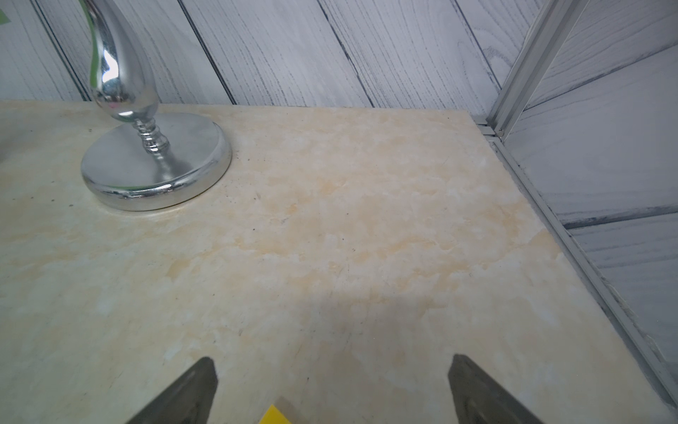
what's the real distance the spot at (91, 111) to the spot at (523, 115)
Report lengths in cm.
~62.2 centimetres
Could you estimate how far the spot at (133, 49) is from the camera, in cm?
~19.3 centimetres
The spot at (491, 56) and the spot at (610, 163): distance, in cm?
~19.1 centimetres
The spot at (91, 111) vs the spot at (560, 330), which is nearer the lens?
the spot at (560, 330)
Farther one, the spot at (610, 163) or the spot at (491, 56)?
the spot at (491, 56)
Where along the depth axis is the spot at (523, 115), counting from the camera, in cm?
~35.9 centimetres
